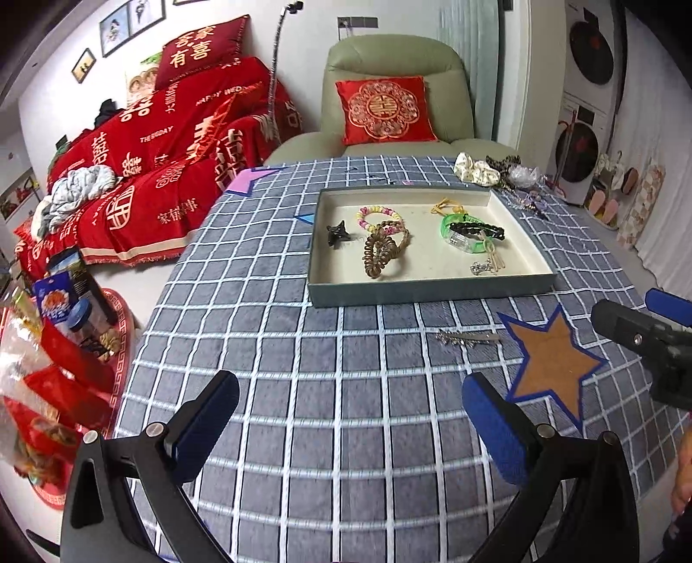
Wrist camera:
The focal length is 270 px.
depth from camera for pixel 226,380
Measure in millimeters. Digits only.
95
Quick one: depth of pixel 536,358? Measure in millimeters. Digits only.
215
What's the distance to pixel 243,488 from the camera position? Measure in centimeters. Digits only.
15.8
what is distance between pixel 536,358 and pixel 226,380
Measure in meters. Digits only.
0.267
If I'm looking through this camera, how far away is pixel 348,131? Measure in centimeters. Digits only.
99.6
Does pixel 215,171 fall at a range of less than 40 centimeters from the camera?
No.
